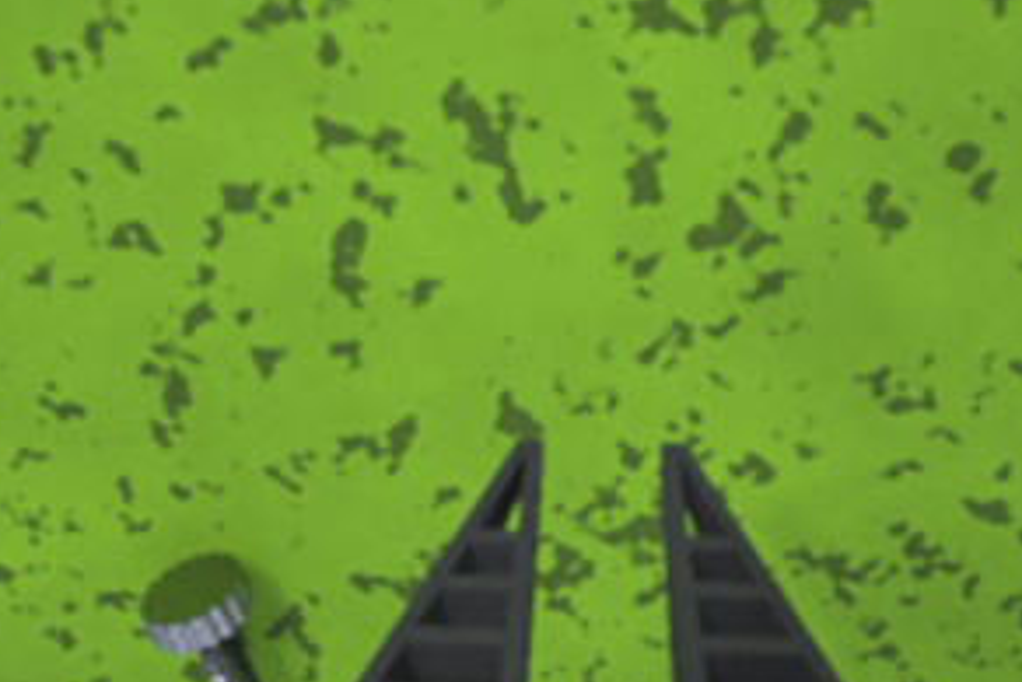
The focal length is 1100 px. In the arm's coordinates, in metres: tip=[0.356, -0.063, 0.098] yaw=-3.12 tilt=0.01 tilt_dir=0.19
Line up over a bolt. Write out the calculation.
Bolt: pixel (204, 620)
Where the gripper would land: (606, 241)
Offset right in the image ≈ -0.085 m
Offset up in the image ≈ -0.084 m
Image right, in the arm's axes = (cos(yaw), sin(yaw)) = (cos(-3.12), sin(-3.12)) = (-1.000, -0.022)
Image up, in the arm's axes = (-sin(yaw), cos(yaw)) = (0.022, -1.000)
Move = offset right × image right + offset up × image up = -0.085 × (-1.000, -0.022) + (-0.084) × (0.022, -1.000) = (0.083, 0.086) m
Goal = tip + move = (0.356, -0.063) + (0.083, 0.086) = (0.439, 0.023) m
Distance to move = √(0.083² + 0.086²) = 0.120 m
Lined up before moving (within 0.02 m)? 0.120 ≥ 0.02, so no
